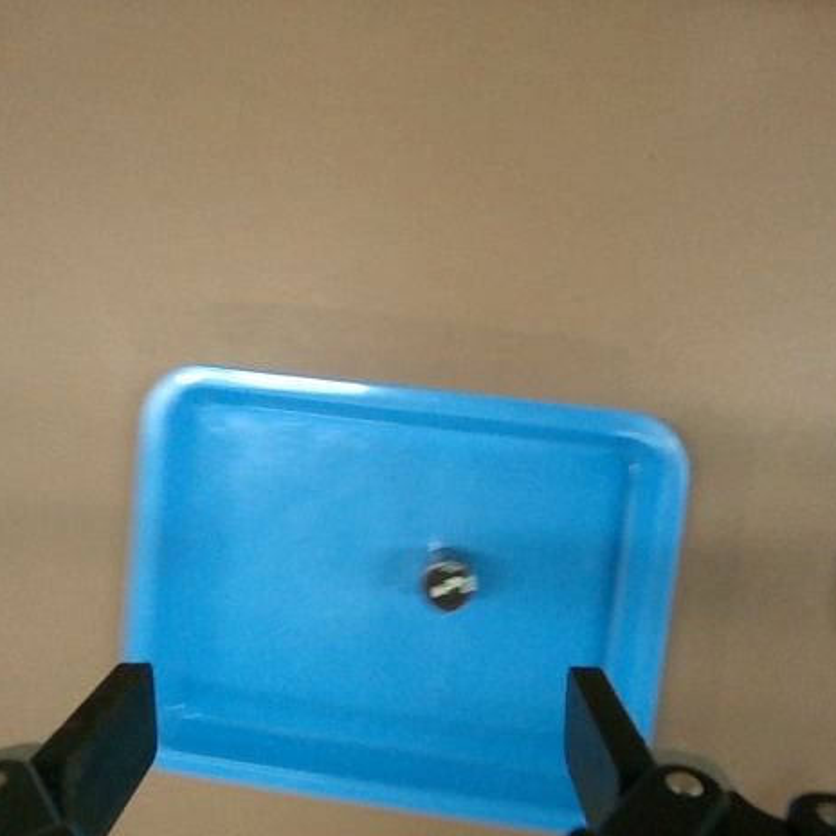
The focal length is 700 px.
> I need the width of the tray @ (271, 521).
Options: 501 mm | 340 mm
340 mm
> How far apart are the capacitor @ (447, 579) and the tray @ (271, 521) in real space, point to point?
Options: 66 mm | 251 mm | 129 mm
129 mm
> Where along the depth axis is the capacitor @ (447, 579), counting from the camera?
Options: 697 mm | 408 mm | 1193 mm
408 mm
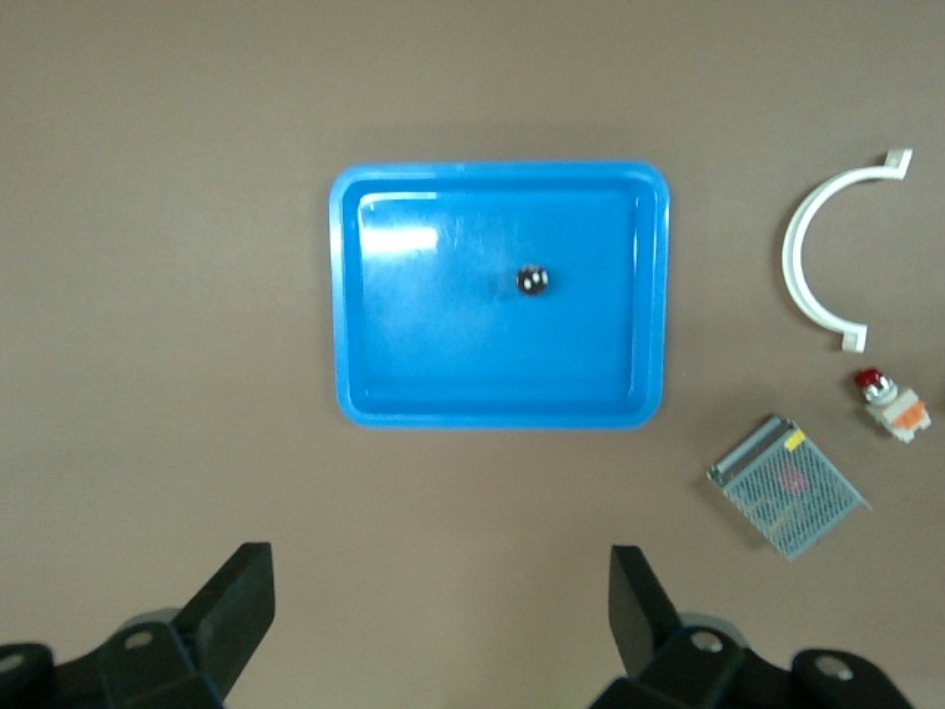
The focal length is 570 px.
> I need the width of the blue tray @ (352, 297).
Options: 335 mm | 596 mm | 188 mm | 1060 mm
335 mm
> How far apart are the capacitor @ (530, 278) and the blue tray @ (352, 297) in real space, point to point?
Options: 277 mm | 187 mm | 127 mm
187 mm
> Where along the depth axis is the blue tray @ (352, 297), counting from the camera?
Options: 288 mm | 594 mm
594 mm
